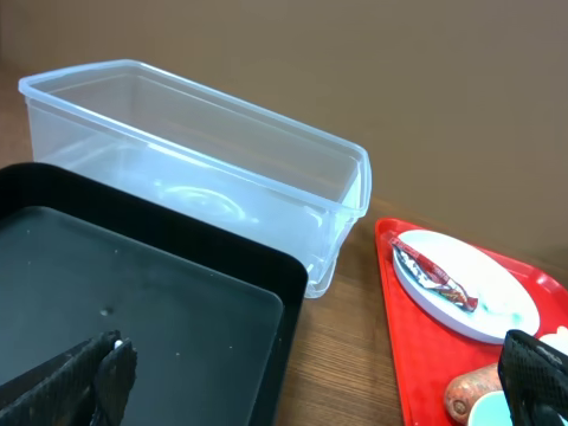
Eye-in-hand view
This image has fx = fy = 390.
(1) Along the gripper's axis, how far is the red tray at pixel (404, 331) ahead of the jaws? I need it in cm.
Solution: 21.7 centimeters
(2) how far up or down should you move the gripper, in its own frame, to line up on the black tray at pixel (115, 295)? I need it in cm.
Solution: down by 11.4 centimeters
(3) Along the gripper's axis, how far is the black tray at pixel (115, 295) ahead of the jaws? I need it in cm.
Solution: 16.7 centimeters
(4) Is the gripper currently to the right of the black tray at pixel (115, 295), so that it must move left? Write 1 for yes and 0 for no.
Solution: 1
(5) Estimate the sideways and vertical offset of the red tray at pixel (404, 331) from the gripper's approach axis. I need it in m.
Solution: right by 0.086 meters and down by 0.197 meters
